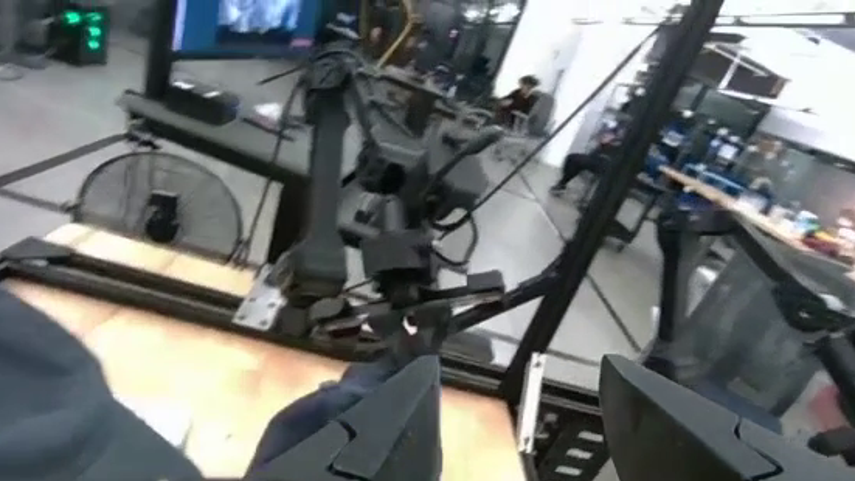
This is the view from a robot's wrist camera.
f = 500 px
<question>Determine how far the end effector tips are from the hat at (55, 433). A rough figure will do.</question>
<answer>11 inches</answer>
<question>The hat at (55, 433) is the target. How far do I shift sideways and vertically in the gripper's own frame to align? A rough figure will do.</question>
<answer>9 inches left; 4 inches down</answer>
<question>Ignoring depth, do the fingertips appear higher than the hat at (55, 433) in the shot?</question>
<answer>yes</answer>
